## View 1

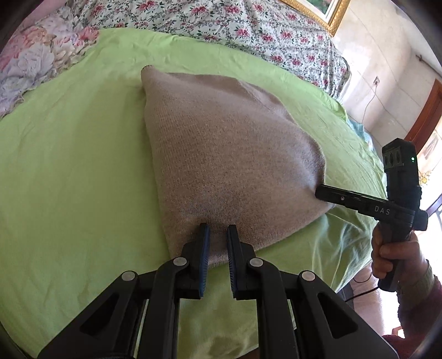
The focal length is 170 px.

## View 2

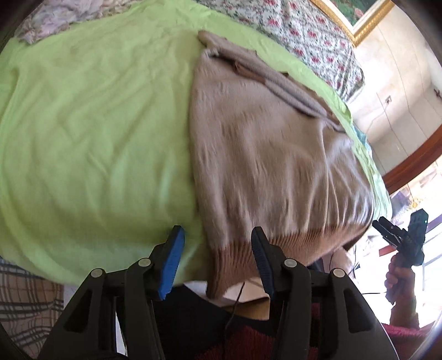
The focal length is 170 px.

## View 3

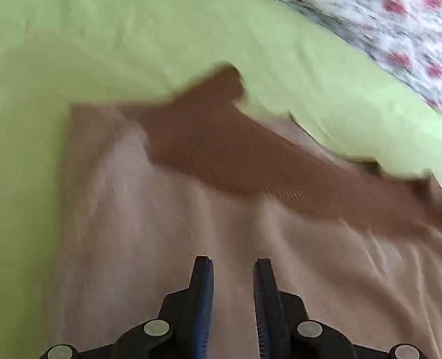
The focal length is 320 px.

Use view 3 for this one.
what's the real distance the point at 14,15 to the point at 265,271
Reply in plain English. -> It's about 34.1 centimeters.
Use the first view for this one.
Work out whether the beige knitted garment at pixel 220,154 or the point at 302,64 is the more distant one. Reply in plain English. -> The point at 302,64 is further.
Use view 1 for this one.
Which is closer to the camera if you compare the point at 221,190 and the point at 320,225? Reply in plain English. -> The point at 221,190.
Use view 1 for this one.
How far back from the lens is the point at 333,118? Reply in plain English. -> About 64.9 centimeters from the camera.
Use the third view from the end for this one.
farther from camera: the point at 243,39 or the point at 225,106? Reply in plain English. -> That would be the point at 243,39.
